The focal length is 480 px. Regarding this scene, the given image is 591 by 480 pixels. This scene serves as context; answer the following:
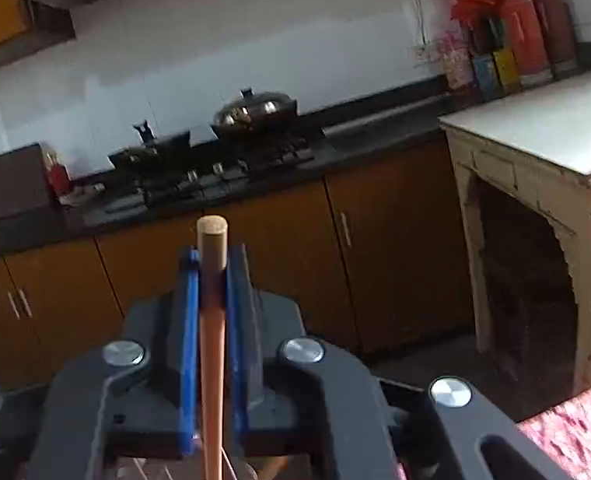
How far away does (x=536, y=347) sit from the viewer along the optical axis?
1.15 meters

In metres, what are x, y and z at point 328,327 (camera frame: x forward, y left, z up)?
(1.613, -0.117, -0.300)

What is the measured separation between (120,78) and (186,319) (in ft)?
6.61

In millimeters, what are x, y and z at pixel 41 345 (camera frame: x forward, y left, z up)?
(1606, 930, -442)

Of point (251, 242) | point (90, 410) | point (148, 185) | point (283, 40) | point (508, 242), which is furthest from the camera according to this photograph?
point (283, 40)

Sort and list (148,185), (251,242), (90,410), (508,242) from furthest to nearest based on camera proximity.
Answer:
(148,185), (251,242), (508,242), (90,410)

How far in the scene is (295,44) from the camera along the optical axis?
1835 mm

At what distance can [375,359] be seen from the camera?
167.0cm

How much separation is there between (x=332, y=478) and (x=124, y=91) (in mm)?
2051

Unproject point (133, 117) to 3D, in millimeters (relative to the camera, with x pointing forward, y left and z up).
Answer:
(1899, 686, 511)

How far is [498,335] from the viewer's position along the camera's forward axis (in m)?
1.44

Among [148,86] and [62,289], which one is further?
[148,86]

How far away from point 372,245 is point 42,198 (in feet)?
4.68

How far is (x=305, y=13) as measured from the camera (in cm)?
179.6

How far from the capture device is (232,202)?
1.45 metres

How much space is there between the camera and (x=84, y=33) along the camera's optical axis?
177.4 cm

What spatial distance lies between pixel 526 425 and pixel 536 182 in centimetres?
50.2

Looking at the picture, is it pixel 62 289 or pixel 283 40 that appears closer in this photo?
pixel 62 289

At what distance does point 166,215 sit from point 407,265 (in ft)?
2.60

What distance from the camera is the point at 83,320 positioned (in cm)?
157.0

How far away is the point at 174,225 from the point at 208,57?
0.80m

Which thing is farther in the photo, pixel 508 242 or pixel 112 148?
pixel 112 148

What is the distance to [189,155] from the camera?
5.925 ft
